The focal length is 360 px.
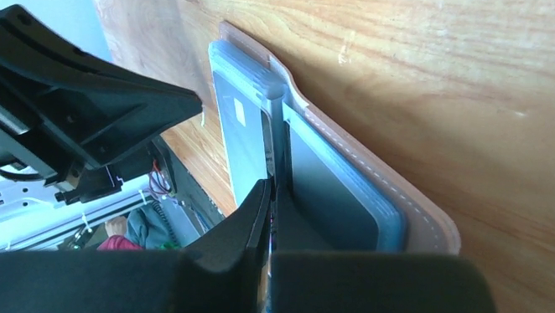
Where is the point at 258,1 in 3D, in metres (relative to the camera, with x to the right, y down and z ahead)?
(-0.008, -0.065, 0.146)

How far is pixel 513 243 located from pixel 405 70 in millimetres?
50

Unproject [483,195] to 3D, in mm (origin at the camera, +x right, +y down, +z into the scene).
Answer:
(51, 10, 88)

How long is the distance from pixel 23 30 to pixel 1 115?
0.166 feet

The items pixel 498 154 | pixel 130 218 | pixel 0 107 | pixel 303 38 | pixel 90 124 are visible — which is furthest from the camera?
pixel 130 218

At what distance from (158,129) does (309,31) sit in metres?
0.158

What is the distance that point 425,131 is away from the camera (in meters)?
0.096

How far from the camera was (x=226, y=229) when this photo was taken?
0.303ft

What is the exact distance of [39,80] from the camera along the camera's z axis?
19.9 cm

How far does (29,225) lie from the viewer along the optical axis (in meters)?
0.829

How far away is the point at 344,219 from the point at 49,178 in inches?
8.05

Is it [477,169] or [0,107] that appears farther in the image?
[0,107]

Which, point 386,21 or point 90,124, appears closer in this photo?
point 386,21

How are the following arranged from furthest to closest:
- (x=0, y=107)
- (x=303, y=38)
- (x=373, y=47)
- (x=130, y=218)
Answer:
(x=130, y=218)
(x=0, y=107)
(x=303, y=38)
(x=373, y=47)

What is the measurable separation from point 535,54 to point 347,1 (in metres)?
0.054

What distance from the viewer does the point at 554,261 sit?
78mm

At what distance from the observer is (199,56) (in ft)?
0.788

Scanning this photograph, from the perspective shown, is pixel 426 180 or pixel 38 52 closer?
pixel 426 180

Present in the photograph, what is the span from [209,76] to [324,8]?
0.140 metres

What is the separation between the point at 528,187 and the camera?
0.077 meters

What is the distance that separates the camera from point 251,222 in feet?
0.318

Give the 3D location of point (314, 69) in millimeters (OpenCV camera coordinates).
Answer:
(14, -32, 130)

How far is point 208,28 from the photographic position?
207mm
